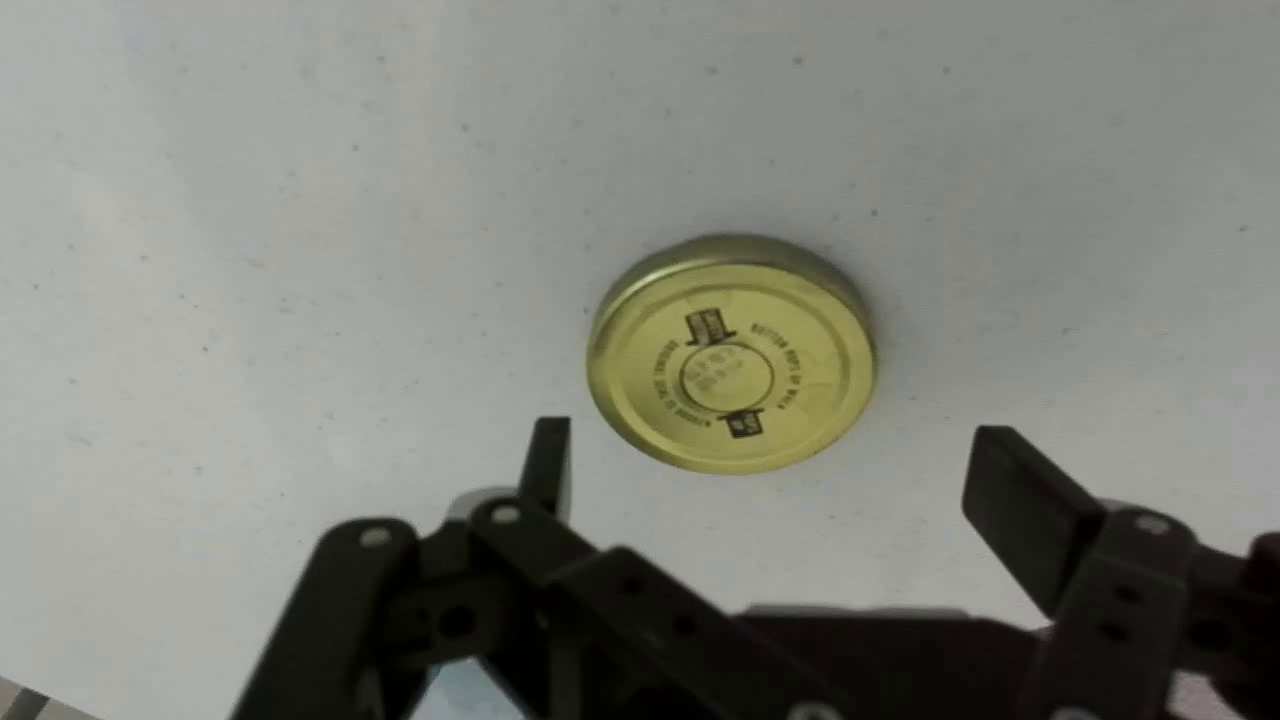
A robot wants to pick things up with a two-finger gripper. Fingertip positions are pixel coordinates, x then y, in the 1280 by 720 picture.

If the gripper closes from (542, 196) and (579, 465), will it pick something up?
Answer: No

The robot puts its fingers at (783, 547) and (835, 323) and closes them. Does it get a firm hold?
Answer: No

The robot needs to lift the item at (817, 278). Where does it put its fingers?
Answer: [[544, 363], [919, 354]]

